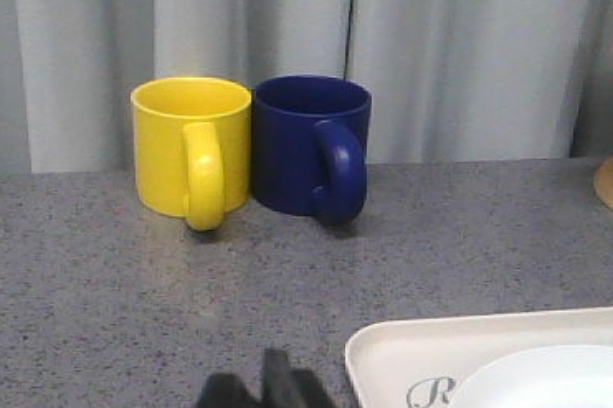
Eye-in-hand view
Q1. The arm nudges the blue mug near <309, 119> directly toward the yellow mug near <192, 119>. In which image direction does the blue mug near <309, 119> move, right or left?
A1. left

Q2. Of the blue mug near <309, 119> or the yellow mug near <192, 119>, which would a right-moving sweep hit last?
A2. the blue mug

